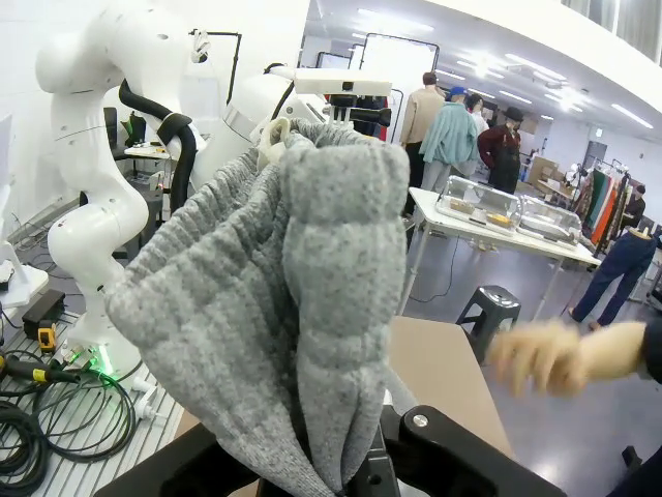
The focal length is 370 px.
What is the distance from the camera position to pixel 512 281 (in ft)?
11.157

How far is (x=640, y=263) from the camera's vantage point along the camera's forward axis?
7.593 ft

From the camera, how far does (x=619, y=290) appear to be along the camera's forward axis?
248.7 centimetres

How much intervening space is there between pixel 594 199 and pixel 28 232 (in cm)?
608.9

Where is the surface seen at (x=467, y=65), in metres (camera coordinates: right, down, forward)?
(2.058, -2.918, 4.911)

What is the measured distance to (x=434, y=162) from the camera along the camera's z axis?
374.5cm

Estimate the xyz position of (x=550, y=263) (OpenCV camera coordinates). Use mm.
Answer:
(2688, 60, 4054)

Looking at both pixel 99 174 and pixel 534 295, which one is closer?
pixel 99 174

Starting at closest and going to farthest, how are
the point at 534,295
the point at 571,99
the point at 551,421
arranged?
the point at 551,421 → the point at 534,295 → the point at 571,99

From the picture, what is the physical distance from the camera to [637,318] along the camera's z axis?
3.103 meters

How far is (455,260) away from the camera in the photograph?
11.793 feet

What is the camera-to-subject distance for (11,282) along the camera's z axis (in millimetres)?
757

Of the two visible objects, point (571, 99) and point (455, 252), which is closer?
point (455, 252)

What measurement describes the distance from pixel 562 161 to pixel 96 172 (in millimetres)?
6304

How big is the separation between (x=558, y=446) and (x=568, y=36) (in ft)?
13.456

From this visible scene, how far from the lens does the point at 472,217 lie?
1.897 meters

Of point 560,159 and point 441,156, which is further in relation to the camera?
point 560,159

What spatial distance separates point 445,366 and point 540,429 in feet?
4.897

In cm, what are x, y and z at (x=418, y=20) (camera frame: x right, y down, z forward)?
(107.7, -294.1, 389.8)

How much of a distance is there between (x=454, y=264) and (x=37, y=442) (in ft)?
11.561

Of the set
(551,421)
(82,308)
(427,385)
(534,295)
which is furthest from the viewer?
(534,295)

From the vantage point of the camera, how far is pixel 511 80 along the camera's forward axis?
191.28 inches

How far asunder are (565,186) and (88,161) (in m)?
5.892
